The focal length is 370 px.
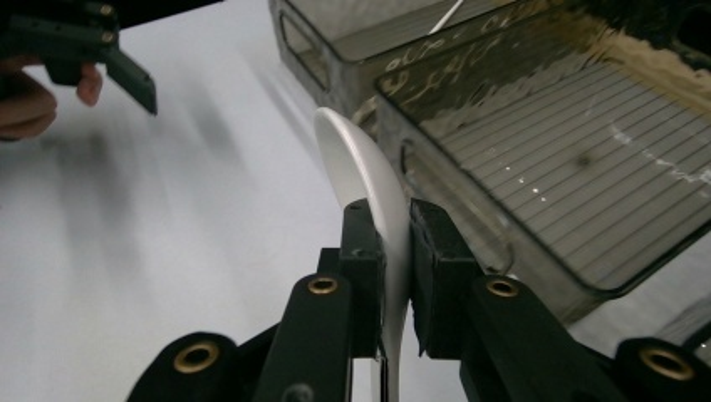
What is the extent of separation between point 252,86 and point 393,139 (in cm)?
18.5

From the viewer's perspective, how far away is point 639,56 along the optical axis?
0.305 metres

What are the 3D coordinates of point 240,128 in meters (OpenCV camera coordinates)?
(-0.095, -0.061, 0.304)

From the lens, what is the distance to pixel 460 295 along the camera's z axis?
73mm

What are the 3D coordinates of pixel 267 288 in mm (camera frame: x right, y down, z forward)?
(-52, 52, 217)

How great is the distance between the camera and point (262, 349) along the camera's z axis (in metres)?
0.064

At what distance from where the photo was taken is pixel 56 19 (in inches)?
8.58

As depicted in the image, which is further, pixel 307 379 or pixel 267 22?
pixel 267 22

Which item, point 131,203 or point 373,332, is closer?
point 373,332

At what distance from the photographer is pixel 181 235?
0.244 meters

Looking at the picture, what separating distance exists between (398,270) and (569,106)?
27.8cm

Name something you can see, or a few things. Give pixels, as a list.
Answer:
- white spoon (361, 171)

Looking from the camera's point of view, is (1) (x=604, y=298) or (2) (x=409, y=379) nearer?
(1) (x=604, y=298)

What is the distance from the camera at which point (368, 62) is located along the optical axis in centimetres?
21.6

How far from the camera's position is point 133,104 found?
33.2cm

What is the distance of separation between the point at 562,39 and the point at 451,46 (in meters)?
0.106

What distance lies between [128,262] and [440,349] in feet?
0.749

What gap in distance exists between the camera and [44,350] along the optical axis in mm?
203
